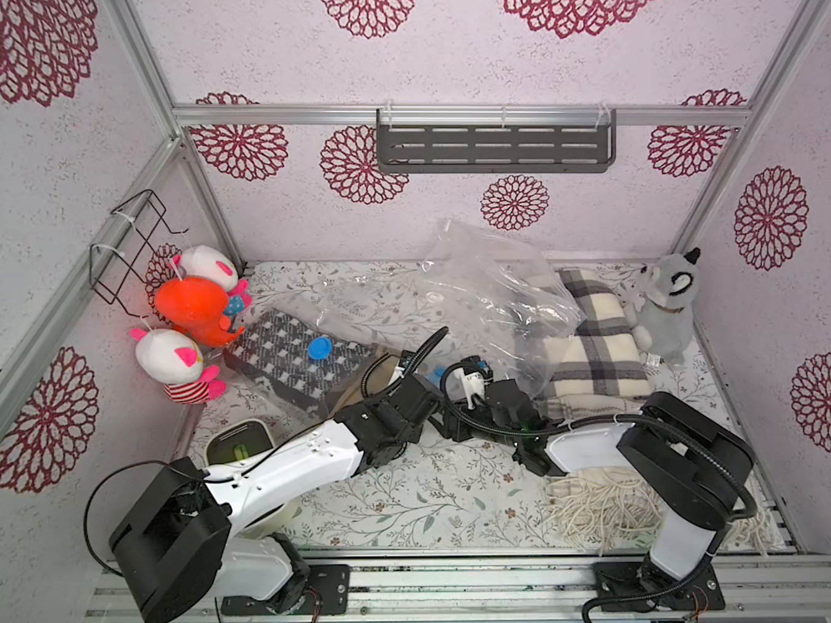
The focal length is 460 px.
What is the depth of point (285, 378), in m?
0.941
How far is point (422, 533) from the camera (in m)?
0.814
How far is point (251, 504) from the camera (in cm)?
45.6
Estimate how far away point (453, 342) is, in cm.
107.8
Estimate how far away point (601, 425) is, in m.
0.599
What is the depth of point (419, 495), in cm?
85.5
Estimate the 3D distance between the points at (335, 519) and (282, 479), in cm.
39.2
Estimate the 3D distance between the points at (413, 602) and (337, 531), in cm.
17.4
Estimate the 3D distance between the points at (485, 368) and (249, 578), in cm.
46.5
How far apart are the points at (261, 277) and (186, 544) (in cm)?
88.0
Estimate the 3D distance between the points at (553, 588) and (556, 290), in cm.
55.0
